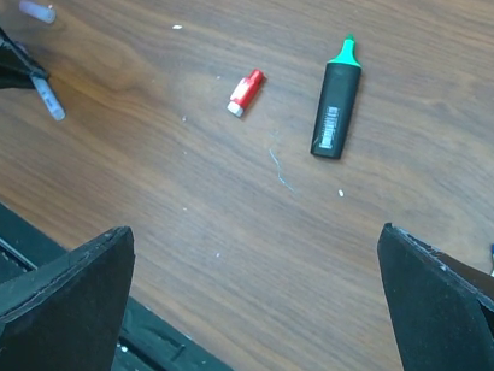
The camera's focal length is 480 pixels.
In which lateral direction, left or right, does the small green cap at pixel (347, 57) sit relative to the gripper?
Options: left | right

right

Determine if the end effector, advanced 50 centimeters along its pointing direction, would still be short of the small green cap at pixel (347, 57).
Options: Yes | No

No

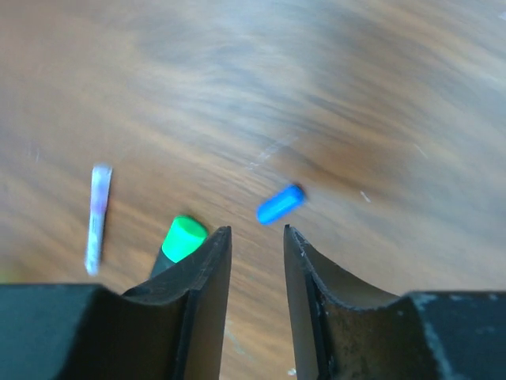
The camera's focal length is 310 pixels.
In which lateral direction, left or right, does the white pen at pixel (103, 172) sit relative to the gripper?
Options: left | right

left

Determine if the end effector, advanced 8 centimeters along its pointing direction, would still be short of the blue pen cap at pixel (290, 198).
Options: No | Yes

No

